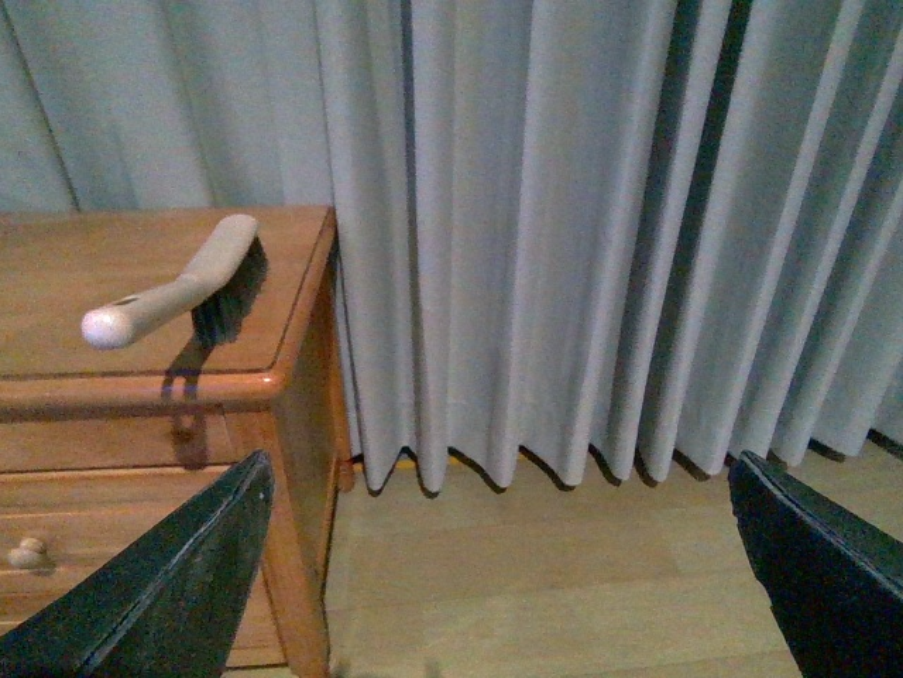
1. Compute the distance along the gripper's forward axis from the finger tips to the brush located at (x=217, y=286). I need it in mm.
314 mm
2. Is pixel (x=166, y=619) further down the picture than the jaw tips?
yes
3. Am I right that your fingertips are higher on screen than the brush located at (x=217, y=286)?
no
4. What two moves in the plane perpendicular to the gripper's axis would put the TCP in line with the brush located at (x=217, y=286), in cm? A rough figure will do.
19 cm to the left and 10 cm down
